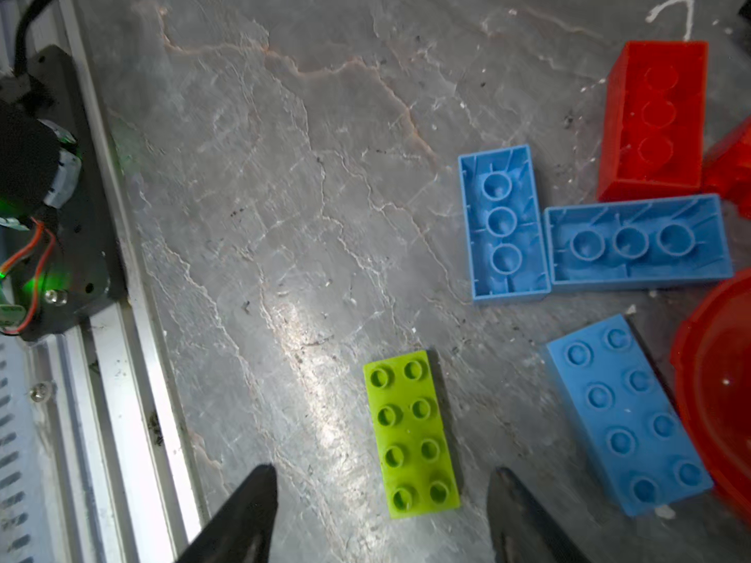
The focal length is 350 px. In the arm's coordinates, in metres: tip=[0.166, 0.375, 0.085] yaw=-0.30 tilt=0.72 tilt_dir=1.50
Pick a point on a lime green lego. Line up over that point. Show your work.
Lime green lego: pixel (416, 465)
Spot straight below the gripper: (407, 438)
Error right in the image: about 0.004 m
Error up in the image: about -0.010 m
Image right, in the arm's axes = (cos(yaw), sin(yaw)) = (cos(-0.30), sin(-0.30)) = (0.955, -0.296)
Image up, in the arm's axes = (-sin(yaw), cos(yaw)) = (0.296, 0.955)
Move = error right * image right + error up * image up = 0.004 * (0.955, -0.296) + (-0.010) * (0.296, 0.955) = (0.001, -0.011) m
Goal = tip + move = (0.166, 0.375) + (0.001, -0.011) = (0.167, 0.364) m
Distance to move = sqrt(0.001^2 + (-0.011)^2) = 0.011 m
Already lined up (within 0.02 m)? 0.011 < 0.02, so yes
